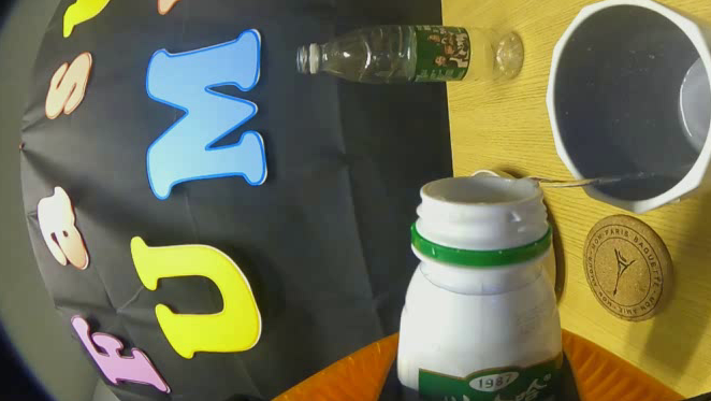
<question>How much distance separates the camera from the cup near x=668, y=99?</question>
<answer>10.5 cm or so.</answer>
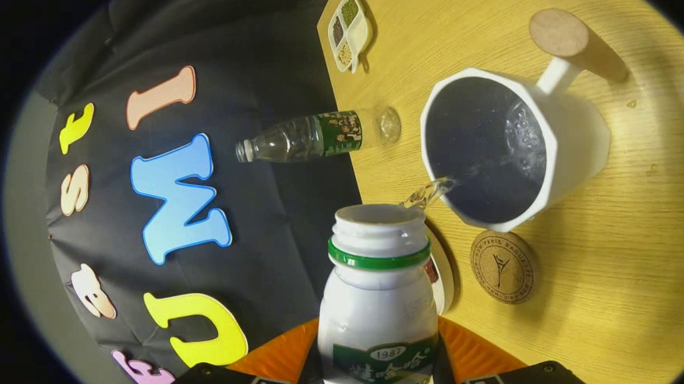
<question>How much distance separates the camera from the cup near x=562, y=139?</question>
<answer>5.7 cm or so.</answer>
